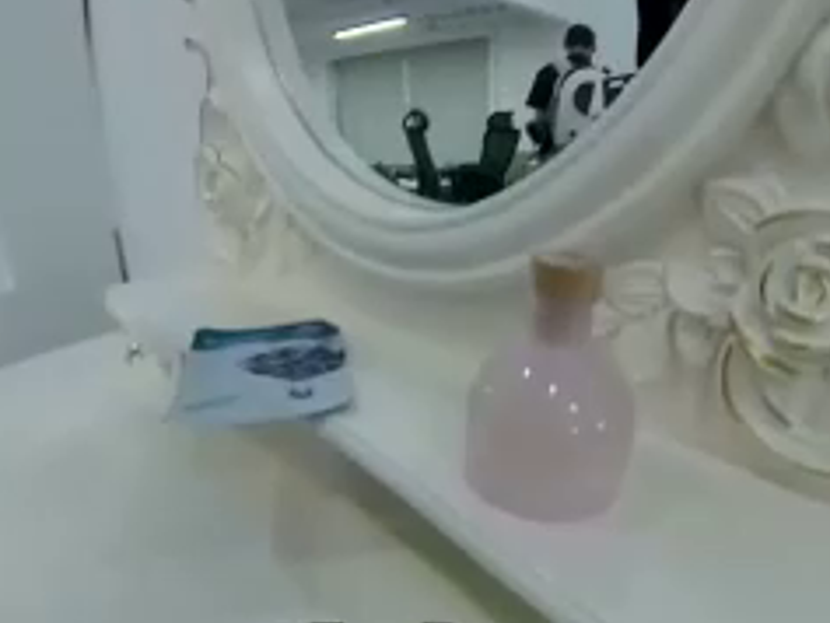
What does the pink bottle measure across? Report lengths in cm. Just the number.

6.9

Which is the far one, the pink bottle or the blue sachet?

blue sachet

